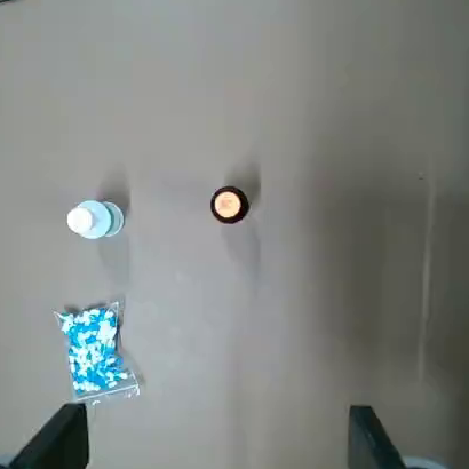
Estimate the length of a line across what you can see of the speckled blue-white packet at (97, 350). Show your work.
Real size: about 12.5 cm
Opposite edges: (87, 308), (107, 393)
Apparent size = sqrt((107 - 87)^2 + (393 - 308)^2) = 87 px
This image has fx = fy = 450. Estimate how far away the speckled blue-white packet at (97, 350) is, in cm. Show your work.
Depth = focal length * real size / apparent size = 450 * 12.5 / 87 = 64.7 cm
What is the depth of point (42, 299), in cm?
62.2
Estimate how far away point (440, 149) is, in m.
0.582
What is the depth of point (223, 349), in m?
0.622
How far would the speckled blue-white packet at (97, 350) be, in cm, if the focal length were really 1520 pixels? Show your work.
Depth = focal length * real size / apparent size = 1520 * 12.5 / 87 = 218.4 cm
